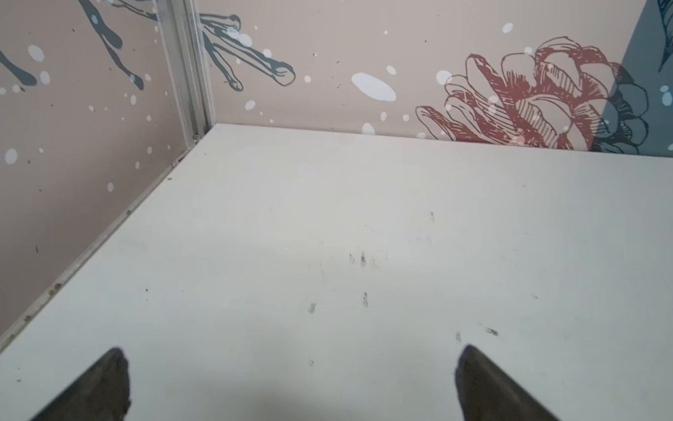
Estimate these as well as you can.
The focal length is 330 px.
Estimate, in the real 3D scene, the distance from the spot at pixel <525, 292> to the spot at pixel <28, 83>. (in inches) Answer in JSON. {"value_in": 17.4}
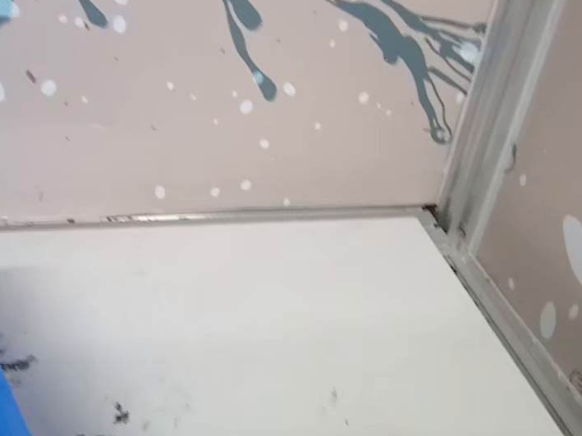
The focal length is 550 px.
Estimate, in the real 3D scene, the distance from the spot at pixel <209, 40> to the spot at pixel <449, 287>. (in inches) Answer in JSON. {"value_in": 10.5}
